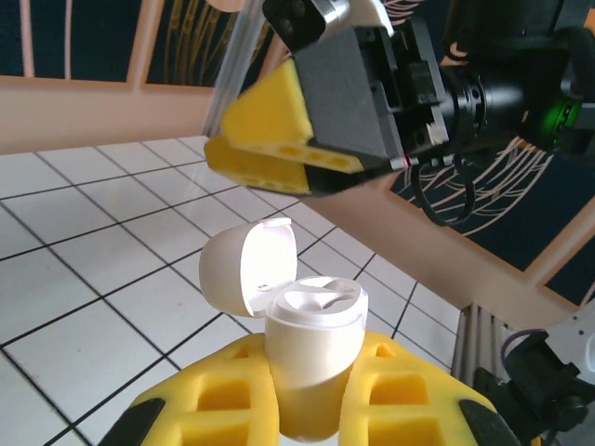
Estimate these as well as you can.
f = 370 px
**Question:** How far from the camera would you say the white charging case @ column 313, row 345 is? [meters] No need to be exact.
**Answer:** approximately 0.07 m

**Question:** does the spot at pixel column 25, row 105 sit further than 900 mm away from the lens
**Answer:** no

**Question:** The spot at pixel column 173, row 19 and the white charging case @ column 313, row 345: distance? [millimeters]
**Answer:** approximately 743 mm

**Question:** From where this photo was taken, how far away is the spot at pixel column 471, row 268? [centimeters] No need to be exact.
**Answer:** approximately 76 cm

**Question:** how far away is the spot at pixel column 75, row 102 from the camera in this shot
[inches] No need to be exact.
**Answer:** approximately 23 in

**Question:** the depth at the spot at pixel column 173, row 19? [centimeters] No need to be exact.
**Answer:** approximately 66 cm

